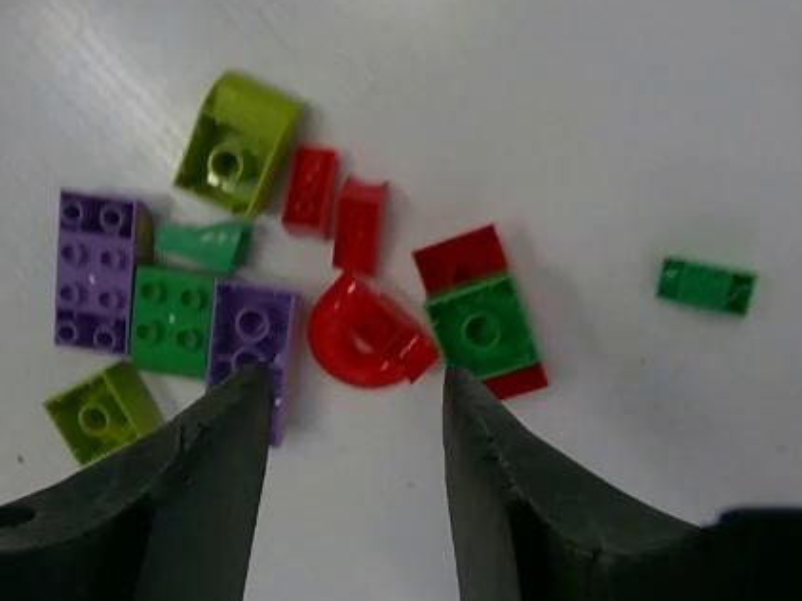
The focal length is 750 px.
Query: If the photo were rotated a quarter turn clockwise, would the green brick located at column 171, row 301 end up nearer the bottom or top?
Result: top
Query: Explaining to a person looking back at the camera: is the small dark green lego located at column 696, row 284 on their right or left relative to the green brick located at column 171, row 301?
Result: left
Query: Is the purple lego located at column 253, row 329 lost if only the right half of the frame is kept?
Result: yes
